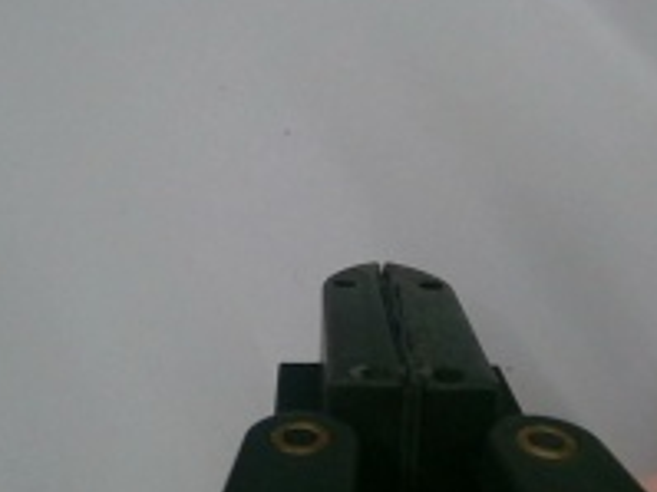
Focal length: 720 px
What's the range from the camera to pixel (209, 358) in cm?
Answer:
15.7 cm
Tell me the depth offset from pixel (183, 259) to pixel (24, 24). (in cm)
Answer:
4.0 cm
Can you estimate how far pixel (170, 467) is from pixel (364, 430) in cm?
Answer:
8.5 cm
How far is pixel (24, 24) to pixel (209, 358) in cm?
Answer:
12.2 cm
